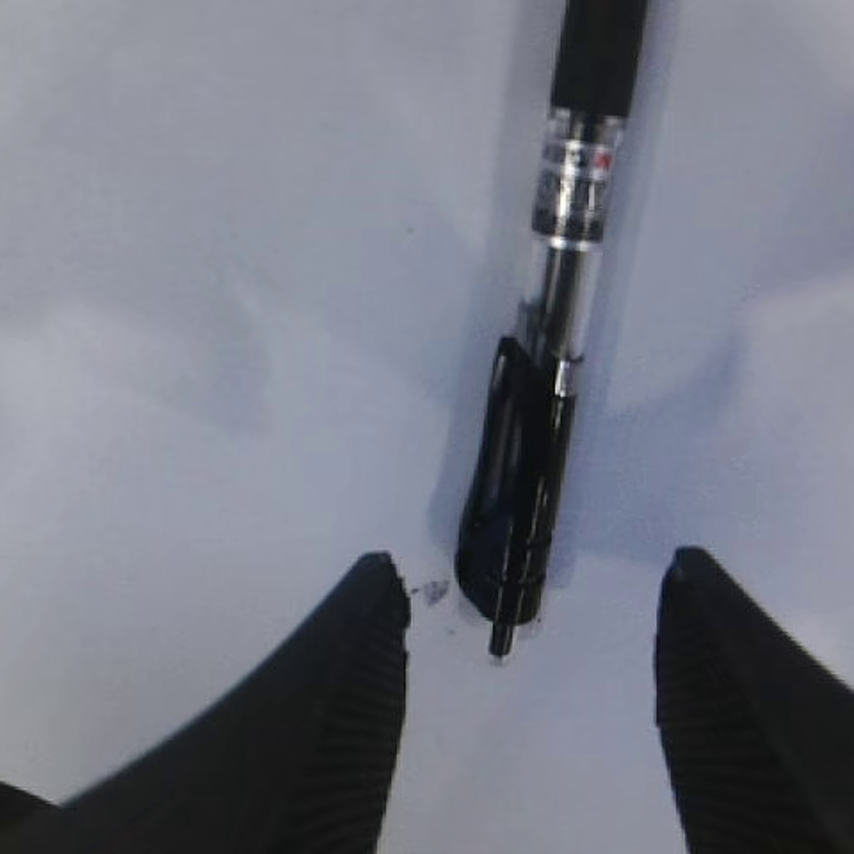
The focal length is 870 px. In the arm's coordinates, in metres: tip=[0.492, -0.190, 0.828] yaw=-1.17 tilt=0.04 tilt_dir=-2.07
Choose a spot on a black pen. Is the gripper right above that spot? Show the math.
Black pen: pixel (515, 497)
Going straight down, the gripper lands at: (520, 479)
Offset right in the picture ~ -0.001 m
Offset up in the picture ~ -0.003 m
Picture right, in the arm's axes = (cos(yaw), sin(yaw)) = (cos(-1.17), sin(-1.17)) = (0.390, -0.921)
Picture up, in the arm's axes = (-sin(yaw), cos(yaw)) = (0.921, 0.390)
Move = offset right * picture right + offset up * picture up = -0.001 * (0.390, -0.921) + (-0.003) * (0.921, 0.390) = (-0.003, 0.000) m
Target = tip + move = (0.492, -0.190) + (-0.003, 0.000) = (0.489, -0.190) m
Distance to move = sqrt((-0.003)**2 + 0.000**2) = 0.003 m
Lined up (within 0.02 m)? 0.003 < 0.02, so yes
